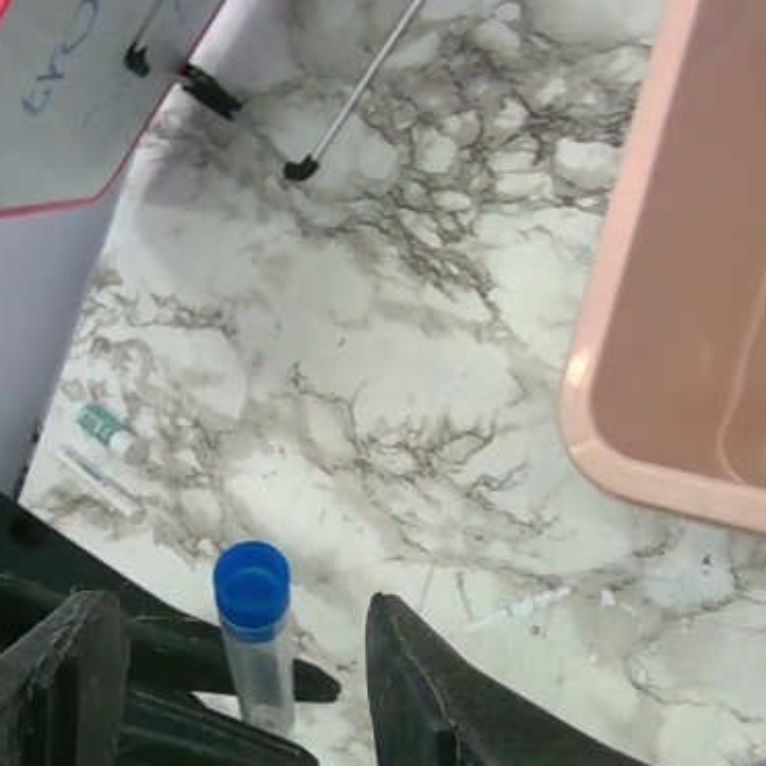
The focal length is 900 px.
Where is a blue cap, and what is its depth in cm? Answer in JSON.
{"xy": [252, 575], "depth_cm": 15.2}
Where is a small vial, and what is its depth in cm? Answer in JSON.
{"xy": [102, 424], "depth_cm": 65.5}
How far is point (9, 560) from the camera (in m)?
0.204
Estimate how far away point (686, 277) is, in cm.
28.9
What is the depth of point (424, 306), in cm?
49.4
